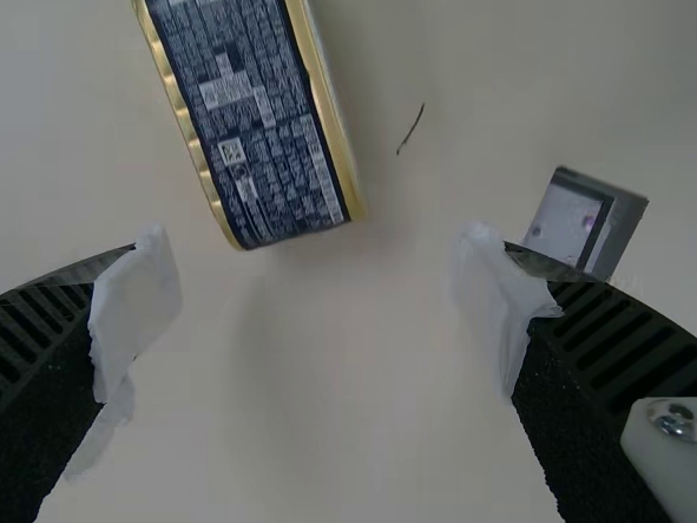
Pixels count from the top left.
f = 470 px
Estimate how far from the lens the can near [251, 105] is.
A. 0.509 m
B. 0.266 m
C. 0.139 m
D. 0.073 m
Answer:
C.
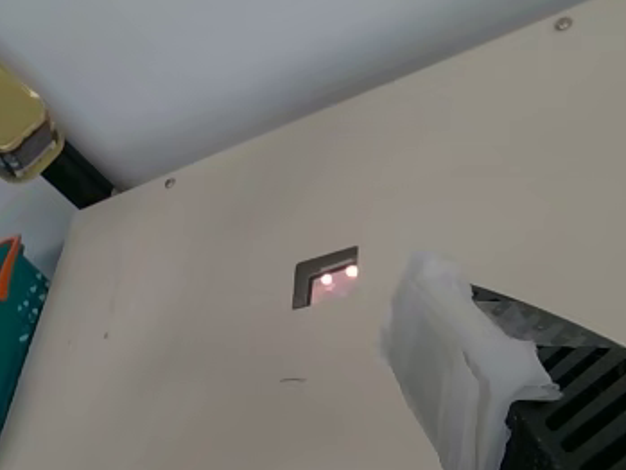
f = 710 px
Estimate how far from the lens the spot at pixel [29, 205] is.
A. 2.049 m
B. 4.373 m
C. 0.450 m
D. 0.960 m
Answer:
D.
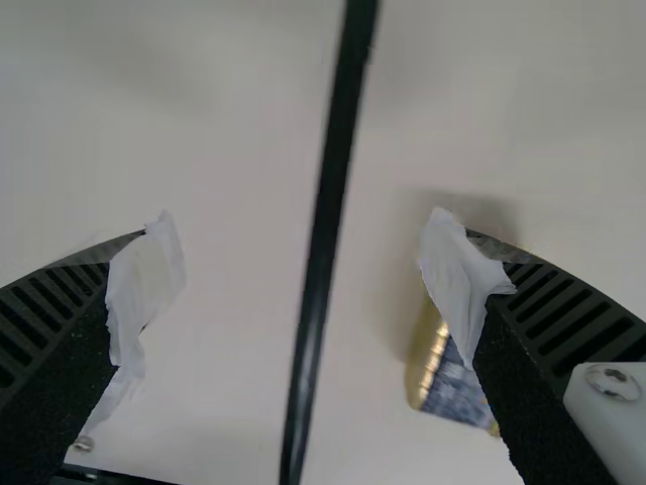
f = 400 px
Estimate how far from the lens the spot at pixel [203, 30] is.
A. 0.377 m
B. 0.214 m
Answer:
B.
